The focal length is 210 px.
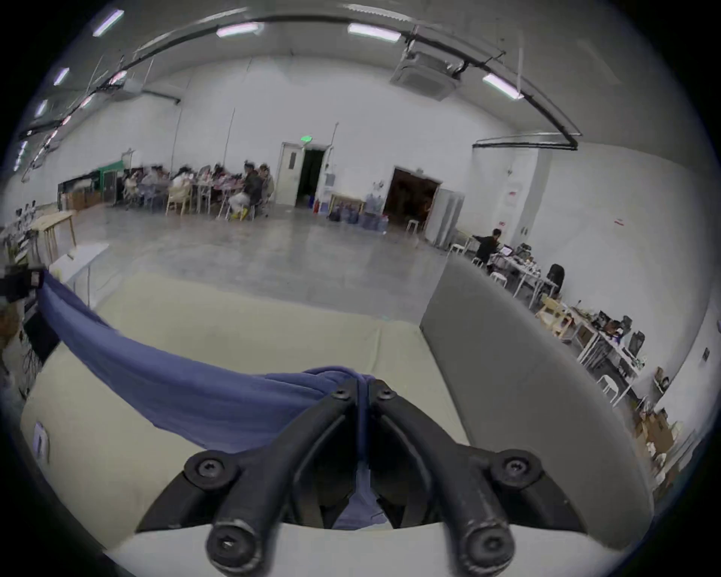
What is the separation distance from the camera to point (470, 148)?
529.0cm

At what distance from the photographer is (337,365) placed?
87.9 cm

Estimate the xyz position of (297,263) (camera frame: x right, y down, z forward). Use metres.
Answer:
(-0.890, -0.360, 2.944)

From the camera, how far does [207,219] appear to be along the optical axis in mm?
3924

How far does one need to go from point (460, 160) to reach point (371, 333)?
6.87 metres

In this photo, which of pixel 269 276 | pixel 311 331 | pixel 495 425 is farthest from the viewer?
pixel 269 276

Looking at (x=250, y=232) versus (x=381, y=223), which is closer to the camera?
(x=250, y=232)

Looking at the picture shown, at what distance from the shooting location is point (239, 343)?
828 mm

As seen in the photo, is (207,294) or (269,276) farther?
(269,276)

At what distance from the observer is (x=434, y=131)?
16.673ft

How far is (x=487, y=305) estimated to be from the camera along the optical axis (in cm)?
74.4

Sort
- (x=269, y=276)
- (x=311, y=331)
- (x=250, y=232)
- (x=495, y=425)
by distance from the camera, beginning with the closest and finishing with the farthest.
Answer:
(x=495, y=425) → (x=311, y=331) → (x=269, y=276) → (x=250, y=232)

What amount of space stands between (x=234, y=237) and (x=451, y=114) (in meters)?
6.89

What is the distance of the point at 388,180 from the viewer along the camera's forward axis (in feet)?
19.03

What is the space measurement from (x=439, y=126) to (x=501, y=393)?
7.16 metres

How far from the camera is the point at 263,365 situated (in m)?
0.77

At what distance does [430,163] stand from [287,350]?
6694 mm

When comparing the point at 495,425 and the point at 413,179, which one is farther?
the point at 413,179

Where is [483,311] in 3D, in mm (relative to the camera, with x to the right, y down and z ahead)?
(493, 91, 764)

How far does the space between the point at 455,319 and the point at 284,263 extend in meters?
2.50

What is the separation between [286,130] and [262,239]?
396.1 cm

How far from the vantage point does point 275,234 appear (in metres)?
3.84

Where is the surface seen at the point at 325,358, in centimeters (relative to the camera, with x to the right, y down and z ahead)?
(-15.4, 30.5, 89.6)
